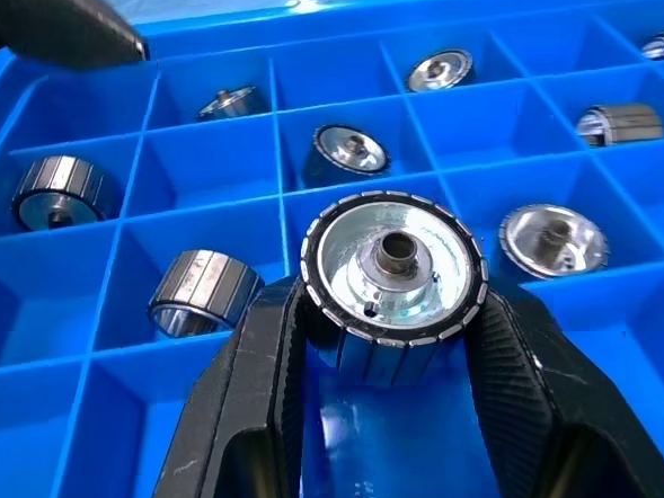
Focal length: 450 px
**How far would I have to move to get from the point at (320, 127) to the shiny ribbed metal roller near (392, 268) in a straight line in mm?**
108

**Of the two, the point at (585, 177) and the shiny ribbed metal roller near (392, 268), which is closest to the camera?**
shiny ribbed metal roller near (392, 268)

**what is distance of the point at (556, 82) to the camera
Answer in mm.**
182

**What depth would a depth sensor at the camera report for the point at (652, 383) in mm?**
127

